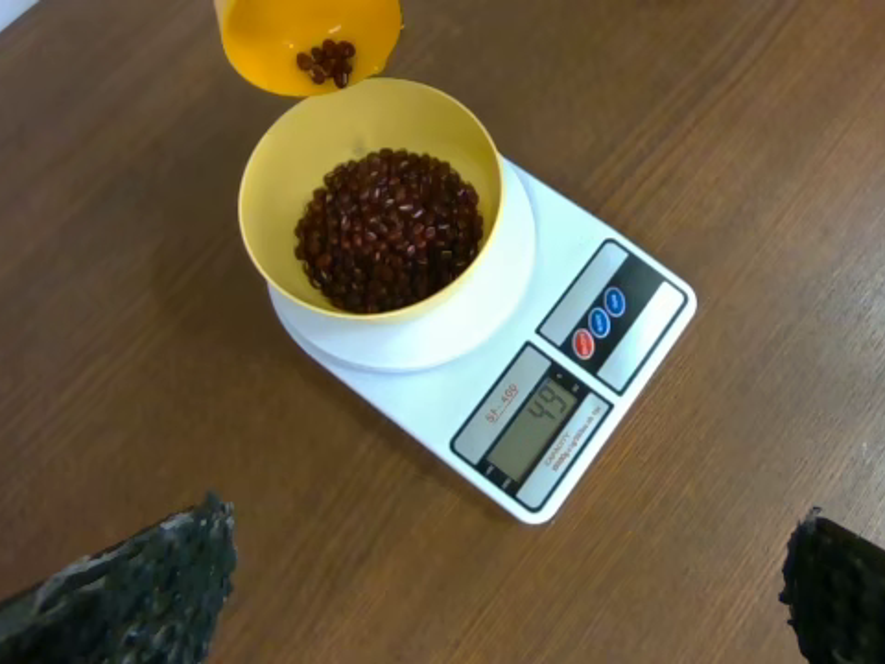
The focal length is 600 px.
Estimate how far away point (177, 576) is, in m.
0.08
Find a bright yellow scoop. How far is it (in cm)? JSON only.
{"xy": [270, 28], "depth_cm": 21.6}
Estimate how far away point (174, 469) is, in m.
0.32
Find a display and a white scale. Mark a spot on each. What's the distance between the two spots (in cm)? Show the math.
Display: pixel (548, 406), depth ≈ 30.6 cm
White scale: pixel (507, 377), depth ≈ 30.8 cm
Difference in the image plane ≈ 2.6 cm
Depth difference = 30.8 − 30.6 = 0.2 cm
Distance = √(difference in the image plane² + depth difference²) = √(2.6² + 0.2²) = 2.6 cm
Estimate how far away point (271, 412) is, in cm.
32.6
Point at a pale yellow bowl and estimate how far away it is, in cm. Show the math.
Pixel: (393, 113)
Opposite edges: (240, 185), (499, 213)
Apparent size = √((499 − 240)² + (213 − 185)²) = 261 px
Actual size ≈ 11.8 cm
Depth = focal length × actual size ÷ apparent size = 600 × 11.8 ÷ 261 = 27.1 cm
